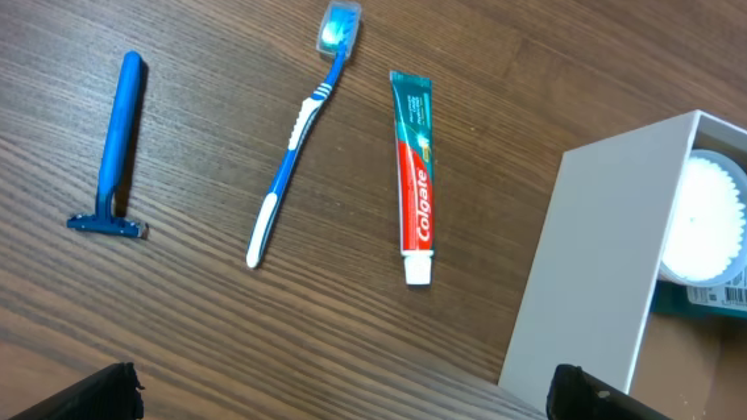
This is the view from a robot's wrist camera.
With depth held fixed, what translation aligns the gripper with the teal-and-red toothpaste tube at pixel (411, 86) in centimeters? right by 4.5 centimeters, up by 3.5 centimeters
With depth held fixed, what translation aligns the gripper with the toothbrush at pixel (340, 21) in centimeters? left by 0.3 centimeters, up by 7.4 centimeters
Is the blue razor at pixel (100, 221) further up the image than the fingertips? yes
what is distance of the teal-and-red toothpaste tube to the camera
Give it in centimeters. 29.0 centimeters
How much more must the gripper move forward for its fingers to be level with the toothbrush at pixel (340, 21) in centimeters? 24.3 centimeters
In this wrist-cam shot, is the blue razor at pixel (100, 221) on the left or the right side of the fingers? left
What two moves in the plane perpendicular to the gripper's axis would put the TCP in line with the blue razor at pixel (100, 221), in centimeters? left by 14.5 centimeters, down by 3.3 centimeters
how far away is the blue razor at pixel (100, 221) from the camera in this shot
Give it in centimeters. 25.3 centimeters
